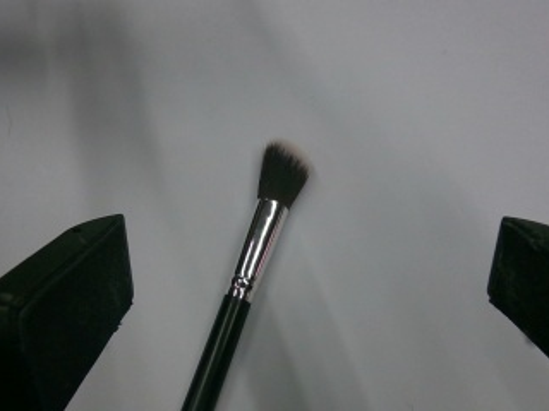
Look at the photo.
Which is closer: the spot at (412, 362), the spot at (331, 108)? spot at (412, 362)
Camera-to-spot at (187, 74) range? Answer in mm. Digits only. 218
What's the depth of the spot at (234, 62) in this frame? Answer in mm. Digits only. 221
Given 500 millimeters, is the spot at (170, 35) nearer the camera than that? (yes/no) Yes
